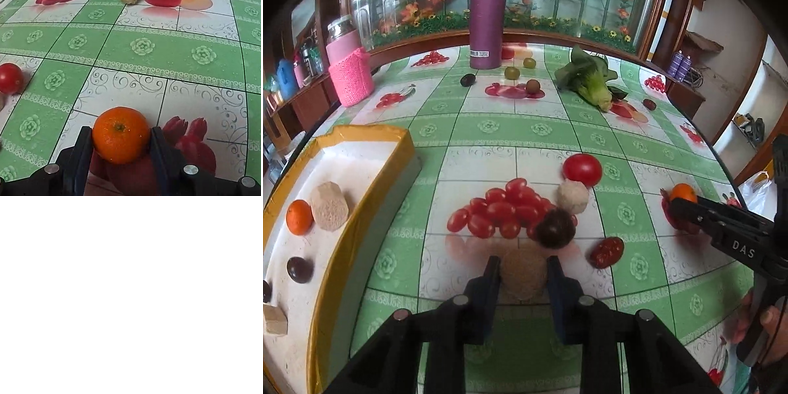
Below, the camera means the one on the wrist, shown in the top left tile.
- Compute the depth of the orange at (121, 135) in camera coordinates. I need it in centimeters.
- The camera sees the orange at (121, 135) at a depth of 10.4 centimetres.
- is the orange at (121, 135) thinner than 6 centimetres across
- yes
